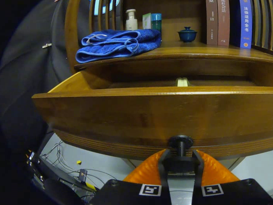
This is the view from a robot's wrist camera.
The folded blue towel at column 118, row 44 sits 0.24 metres from the camera.
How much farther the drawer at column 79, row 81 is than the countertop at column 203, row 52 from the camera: 0.10 metres.
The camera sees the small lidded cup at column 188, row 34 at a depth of 0.35 metres.
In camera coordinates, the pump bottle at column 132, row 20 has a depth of 0.39 metres.
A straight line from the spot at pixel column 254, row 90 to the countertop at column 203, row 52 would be 0.16 metres long.
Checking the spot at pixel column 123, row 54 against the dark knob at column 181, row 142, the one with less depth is the dark knob at column 181, row 142.
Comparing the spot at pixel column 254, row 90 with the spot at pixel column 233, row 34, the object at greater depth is the spot at pixel column 233, row 34.
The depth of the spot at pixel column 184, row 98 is 0.10 metres.
